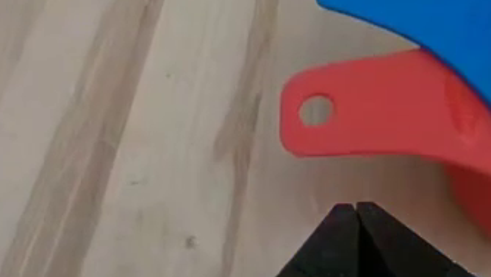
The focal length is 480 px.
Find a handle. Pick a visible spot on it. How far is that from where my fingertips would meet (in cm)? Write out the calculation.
Where the fingertips would meet: pixel (352, 223), depth ≈ 10.9 cm
Handle: pixel (406, 114), depth ≈ 13.4 cm
Forward = object depth - fingertip depth = 13.4 - 10.9 = 2.5 cm
Right of the fingertips ≈ 1.8 cm
Down from the fingertips ≈ -2.6 cm
Distance = √(forward² + right² + down²) = √(2.5² + 1.8² + (-2.6)²) = 4.0 cm
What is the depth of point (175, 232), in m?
0.163
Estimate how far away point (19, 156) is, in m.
0.168
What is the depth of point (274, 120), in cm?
18.5
